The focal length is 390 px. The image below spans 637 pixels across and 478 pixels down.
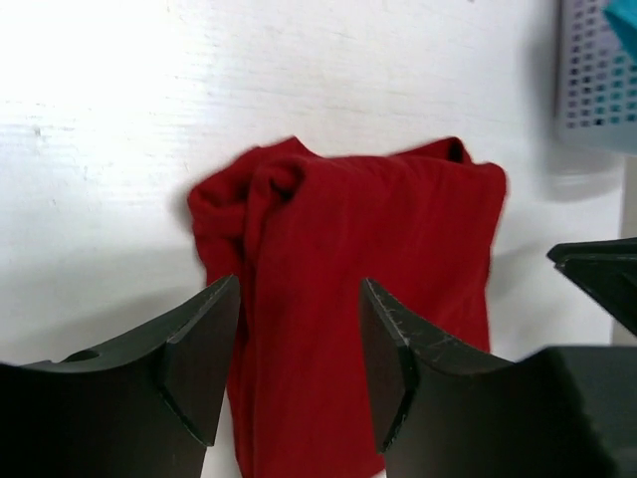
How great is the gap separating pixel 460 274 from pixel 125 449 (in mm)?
248

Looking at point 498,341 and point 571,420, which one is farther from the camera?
point 498,341

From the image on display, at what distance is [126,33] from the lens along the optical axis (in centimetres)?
17.6

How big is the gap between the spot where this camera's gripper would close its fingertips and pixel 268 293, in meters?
0.050

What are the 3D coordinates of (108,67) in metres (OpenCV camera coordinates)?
(-0.091, -0.079, 0.174)

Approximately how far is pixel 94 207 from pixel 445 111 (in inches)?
10.31

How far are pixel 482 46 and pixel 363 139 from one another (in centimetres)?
16.1

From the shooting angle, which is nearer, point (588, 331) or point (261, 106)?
point (261, 106)

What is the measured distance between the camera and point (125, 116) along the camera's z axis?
0.180 metres

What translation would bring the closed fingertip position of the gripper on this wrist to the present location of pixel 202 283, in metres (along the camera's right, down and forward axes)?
(-0.053, 0.005, 0.062)

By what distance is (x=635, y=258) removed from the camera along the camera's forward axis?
0.255m

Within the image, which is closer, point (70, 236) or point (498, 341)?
point (70, 236)

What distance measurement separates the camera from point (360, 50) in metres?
0.255

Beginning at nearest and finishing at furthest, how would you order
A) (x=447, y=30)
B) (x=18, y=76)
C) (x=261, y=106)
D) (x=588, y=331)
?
(x=18, y=76), (x=261, y=106), (x=447, y=30), (x=588, y=331)

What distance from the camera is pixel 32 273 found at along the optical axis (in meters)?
0.166

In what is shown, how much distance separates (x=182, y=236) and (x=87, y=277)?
0.156ft

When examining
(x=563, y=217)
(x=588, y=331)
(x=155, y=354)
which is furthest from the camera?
(x=588, y=331)

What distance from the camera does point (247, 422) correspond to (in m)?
0.215

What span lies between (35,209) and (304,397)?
15.6 centimetres

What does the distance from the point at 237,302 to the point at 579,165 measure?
0.488 m

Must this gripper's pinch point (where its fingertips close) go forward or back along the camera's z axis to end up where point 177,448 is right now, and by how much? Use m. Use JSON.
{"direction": "back", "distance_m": 0.065}

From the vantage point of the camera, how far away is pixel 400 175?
23.2 cm

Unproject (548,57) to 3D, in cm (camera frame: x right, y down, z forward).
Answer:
(24.3, -18.9, 39.5)

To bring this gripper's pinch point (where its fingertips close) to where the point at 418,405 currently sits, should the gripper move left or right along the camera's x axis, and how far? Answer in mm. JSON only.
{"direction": "right", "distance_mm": 23}

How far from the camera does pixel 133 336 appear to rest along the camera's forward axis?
0.089m

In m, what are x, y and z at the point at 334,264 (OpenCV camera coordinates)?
(0.013, 0.012, 0.212)

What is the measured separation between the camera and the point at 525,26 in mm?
365
